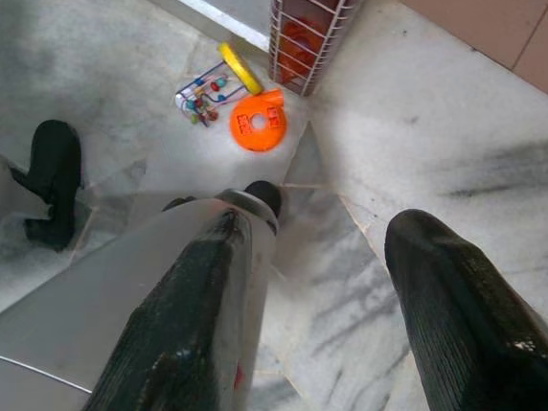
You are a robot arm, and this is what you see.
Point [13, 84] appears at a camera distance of 62.7 cm.
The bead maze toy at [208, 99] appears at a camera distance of 61.9 cm.
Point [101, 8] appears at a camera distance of 61.8 cm.
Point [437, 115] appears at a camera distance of 62.6 cm.
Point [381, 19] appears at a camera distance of 61.1 cm.
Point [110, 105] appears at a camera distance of 63.0 cm.
